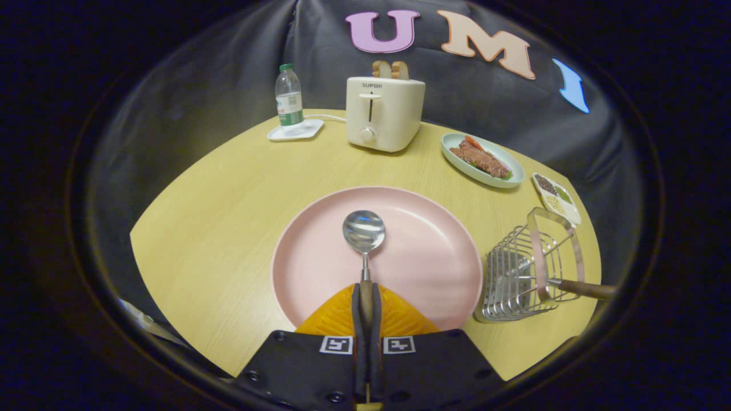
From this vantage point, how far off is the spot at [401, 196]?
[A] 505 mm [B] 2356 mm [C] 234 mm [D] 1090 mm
[C]
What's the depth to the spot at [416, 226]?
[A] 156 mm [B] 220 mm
[B]
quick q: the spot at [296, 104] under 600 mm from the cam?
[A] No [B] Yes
[B]
